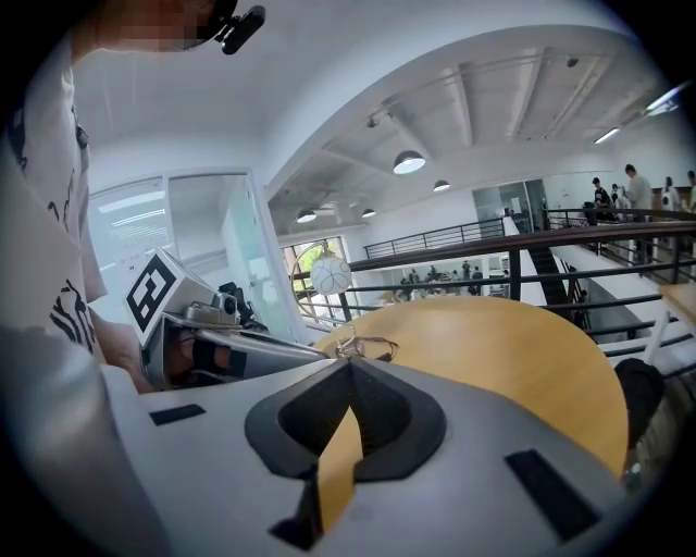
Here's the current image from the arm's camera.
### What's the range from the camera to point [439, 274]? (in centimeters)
566

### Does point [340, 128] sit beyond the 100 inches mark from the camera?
No

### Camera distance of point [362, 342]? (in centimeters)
62

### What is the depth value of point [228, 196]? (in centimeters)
177

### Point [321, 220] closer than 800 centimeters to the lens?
Yes

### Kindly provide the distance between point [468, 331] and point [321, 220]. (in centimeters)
522

